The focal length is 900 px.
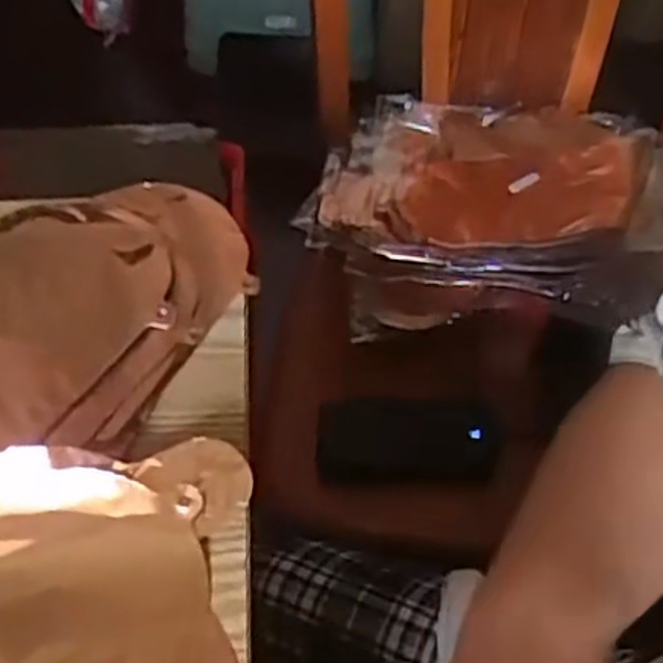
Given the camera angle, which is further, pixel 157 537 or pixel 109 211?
pixel 109 211

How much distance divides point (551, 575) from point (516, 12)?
33.27 inches

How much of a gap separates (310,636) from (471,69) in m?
0.709

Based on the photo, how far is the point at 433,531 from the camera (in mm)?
776

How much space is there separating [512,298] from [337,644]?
1.266ft

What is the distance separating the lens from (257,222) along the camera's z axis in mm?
905

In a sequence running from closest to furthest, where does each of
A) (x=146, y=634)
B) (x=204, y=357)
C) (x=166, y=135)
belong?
(x=146, y=634) < (x=204, y=357) < (x=166, y=135)

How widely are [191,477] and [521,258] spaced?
519 millimetres

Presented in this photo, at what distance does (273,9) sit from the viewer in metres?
2.033

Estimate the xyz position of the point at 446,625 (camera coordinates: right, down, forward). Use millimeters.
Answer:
(74, 188, 556)

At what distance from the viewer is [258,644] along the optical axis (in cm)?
62.0

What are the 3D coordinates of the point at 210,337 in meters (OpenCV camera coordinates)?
(-0.061, 0.004, 0.466)

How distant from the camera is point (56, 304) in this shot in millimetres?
536

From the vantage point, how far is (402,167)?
92.4cm

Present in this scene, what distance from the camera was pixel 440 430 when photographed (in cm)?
81.4

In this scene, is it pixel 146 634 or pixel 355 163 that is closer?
pixel 146 634

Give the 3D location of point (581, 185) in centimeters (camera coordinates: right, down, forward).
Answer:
(24.7, -14.2, 88.6)

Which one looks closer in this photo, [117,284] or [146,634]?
[146,634]

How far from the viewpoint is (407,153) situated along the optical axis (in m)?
0.955

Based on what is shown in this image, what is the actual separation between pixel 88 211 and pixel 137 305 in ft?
0.192

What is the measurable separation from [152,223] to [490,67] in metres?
0.656

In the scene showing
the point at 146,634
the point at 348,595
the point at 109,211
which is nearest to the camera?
the point at 146,634

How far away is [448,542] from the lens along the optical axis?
77.2 cm
